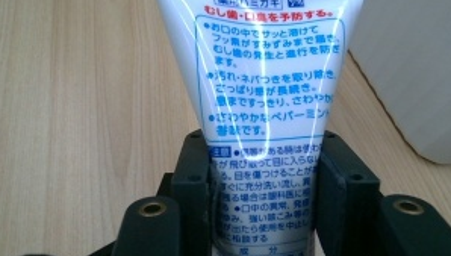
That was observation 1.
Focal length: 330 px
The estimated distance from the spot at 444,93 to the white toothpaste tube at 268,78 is 127 mm.
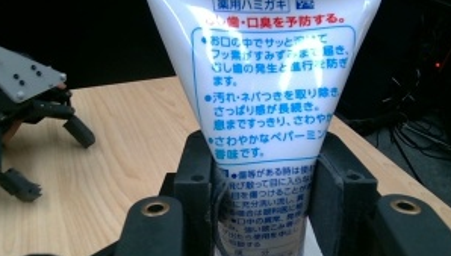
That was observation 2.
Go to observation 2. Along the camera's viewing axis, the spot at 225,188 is 84 mm out.
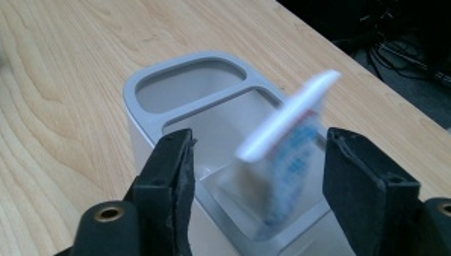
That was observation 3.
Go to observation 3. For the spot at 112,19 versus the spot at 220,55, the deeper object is the spot at 112,19.
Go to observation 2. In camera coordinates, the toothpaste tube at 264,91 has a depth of 80 mm.
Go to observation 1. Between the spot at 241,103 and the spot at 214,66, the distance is 11 mm.
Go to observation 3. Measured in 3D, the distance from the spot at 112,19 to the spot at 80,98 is 149 mm.
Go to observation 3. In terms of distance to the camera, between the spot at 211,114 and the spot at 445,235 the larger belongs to the spot at 211,114.
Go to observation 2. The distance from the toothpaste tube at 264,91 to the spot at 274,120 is 8 mm.
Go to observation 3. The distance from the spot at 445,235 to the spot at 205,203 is 89 mm.
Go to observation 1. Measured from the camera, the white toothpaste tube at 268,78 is 81 mm away.
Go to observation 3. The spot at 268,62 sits 400 mm from the camera.
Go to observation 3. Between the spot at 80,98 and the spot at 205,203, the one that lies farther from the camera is the spot at 80,98.
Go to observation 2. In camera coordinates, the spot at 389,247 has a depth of 61 mm.
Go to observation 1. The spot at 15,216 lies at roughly 166 mm from the camera.
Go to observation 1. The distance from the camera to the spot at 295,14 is 79 mm.
